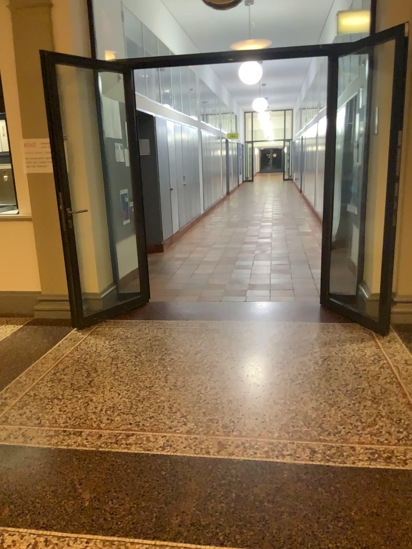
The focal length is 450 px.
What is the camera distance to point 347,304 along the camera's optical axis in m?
4.18

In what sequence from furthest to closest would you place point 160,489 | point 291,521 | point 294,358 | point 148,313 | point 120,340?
1. point 148,313
2. point 120,340
3. point 294,358
4. point 160,489
5. point 291,521

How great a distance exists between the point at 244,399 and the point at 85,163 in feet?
8.55

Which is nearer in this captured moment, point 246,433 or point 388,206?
point 246,433

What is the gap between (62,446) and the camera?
2.38 metres

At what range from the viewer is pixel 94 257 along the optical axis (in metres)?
4.45

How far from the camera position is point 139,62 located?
14.0ft

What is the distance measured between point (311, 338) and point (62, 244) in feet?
7.72

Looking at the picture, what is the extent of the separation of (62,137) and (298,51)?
2205mm

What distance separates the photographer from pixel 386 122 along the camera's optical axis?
11.6ft

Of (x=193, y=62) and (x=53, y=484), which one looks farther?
(x=193, y=62)

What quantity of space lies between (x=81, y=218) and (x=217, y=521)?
3038 mm

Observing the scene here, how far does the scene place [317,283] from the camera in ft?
16.2

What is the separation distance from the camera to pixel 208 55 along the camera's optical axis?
14.1 feet

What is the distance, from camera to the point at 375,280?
4.02 metres

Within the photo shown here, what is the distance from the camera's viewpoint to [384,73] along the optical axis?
3326 millimetres

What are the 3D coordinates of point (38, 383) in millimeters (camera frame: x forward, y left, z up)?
(3072, 1124, -780)

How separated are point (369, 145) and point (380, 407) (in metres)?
2.27

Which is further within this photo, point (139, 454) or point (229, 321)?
point (229, 321)

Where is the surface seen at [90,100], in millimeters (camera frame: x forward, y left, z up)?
(4199, 1061, 1548)

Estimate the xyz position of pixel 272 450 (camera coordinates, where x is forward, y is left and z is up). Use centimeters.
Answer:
(228, -34, -91)

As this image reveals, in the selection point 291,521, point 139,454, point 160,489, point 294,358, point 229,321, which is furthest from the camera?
point 229,321

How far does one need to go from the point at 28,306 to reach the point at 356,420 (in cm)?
324
